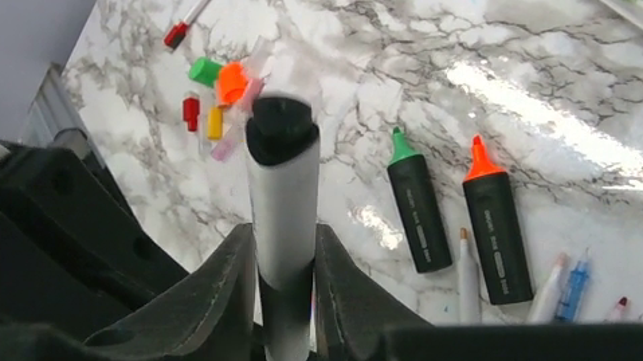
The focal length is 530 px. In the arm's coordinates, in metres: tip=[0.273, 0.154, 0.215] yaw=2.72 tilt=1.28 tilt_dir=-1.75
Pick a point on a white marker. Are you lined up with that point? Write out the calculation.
White marker: at (545, 303)
Spot straight below the gripper: (518, 284)
Offset right in the image ≈ 0.012 m
Offset up in the image ≈ -0.011 m
Image right, in the arm's axes = (cos(yaw), sin(yaw)) = (cos(2.72), sin(2.72)) = (-0.912, 0.409)
Image up, in the arm's axes = (-sin(yaw), cos(yaw)) = (-0.409, -0.912)
Move = offset right × image right + offset up × image up = 0.012 × (-0.912, 0.409) + (-0.011) × (-0.409, -0.912) = (-0.006, 0.015) m
Target = tip + move = (0.273, 0.154) + (-0.006, 0.015) = (0.267, 0.169) m
Length of the move = √((-0.006)² + 0.015²) = 0.016 m
Lined up (within 0.02 m)? 0.016 < 0.02, so yes
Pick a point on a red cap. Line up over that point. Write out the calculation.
Red cap: at (482, 167)
Spot straight below the gripper: (518, 284)
Offset right in the image ≈ -0.010 m
Offset up in the image ≈ 0.069 m
Image right, in the arm's axes = (cos(yaw), sin(yaw)) = (cos(2.72), sin(2.72)) = (-0.912, 0.409)
Image up, in the arm's axes = (-sin(yaw), cos(yaw)) = (-0.409, -0.912)
Move = offset right × image right + offset up × image up = -0.010 × (-0.912, 0.409) + 0.069 × (-0.409, -0.912) = (-0.019, -0.067) m
Target = tip + move = (0.273, 0.154) + (-0.019, -0.067) = (0.254, 0.087) m
Length of the move = √((-0.019)² + (-0.067)²) = 0.070 m
Lined up before moving (within 0.02 m)? 0.070 ≥ 0.02, so no
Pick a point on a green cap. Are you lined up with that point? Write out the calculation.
Green cap: at (204, 70)
Spot straight below the gripper: (518, 284)
Offset right in the image ≈ -0.256 m
Offset up in the image ≈ 0.217 m
Image right, in the arm's axes = (cos(yaw), sin(yaw)) = (cos(2.72), sin(2.72)) = (-0.912, 0.409)
Image up, in the arm's axes = (-sin(yaw), cos(yaw)) = (-0.409, -0.912)
Move = offset right × image right + offset up × image up = -0.256 × (-0.912, 0.409) + 0.217 × (-0.409, -0.912) = (0.145, -0.303) m
Target = tip + move = (0.273, 0.154) + (0.145, -0.303) = (0.418, -0.149) m
Length of the move = √(0.145² + (-0.303)²) = 0.336 m
Lined up (within 0.02 m)? 0.336 ≥ 0.02, so no
